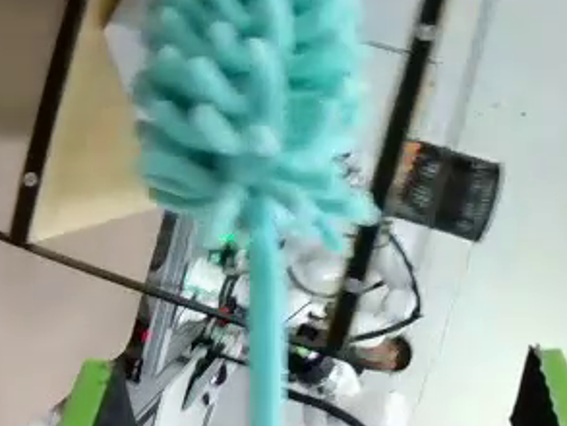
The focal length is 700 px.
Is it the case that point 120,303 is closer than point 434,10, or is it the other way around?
point 434,10

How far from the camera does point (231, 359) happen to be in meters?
2.822

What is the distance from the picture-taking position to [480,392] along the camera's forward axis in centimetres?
379.5

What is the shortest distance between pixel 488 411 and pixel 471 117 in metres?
1.663

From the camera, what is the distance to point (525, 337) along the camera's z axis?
12.192 ft

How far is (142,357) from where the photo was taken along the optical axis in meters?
2.225

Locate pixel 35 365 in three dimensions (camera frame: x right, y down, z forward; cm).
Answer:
(-30.8, 19.2, 82.8)

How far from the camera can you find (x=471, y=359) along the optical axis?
3786 mm

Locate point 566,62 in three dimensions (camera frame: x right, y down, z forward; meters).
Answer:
(1.527, -0.793, 3.520)

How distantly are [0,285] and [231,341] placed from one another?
2268 millimetres

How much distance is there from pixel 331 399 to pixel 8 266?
675 mm

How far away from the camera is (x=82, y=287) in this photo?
912 millimetres

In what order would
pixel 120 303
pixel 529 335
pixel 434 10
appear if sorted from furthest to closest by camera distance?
pixel 529 335, pixel 120 303, pixel 434 10

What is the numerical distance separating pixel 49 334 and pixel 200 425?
2276 mm

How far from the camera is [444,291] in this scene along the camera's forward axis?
3771 millimetres

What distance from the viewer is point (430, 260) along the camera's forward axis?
3.762 metres

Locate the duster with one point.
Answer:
(252, 22)
